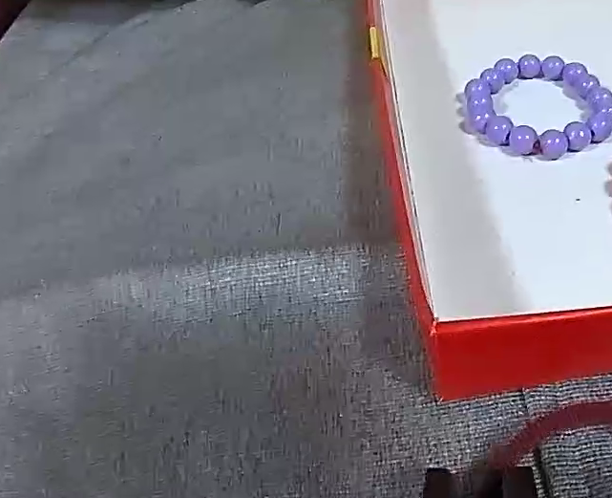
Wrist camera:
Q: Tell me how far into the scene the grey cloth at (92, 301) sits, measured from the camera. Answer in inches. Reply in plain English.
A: In this image, the depth of the grey cloth at (92, 301) is roughly 7.3 inches.
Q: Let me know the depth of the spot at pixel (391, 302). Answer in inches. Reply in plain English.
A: The spot at pixel (391, 302) has a depth from the camera of 6.2 inches.
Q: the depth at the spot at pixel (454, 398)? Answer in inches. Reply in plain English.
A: Measured from the camera, the spot at pixel (454, 398) is 5.2 inches away.
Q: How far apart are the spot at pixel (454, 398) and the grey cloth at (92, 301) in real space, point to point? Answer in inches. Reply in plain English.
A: Taking depth into account, the spot at pixel (454, 398) and the grey cloth at (92, 301) are 4.8 inches apart.
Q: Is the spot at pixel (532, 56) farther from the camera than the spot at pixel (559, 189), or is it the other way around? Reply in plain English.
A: When the spot at pixel (532, 56) and the spot at pixel (559, 189) are compared by camera distance, the farther is the spot at pixel (532, 56).
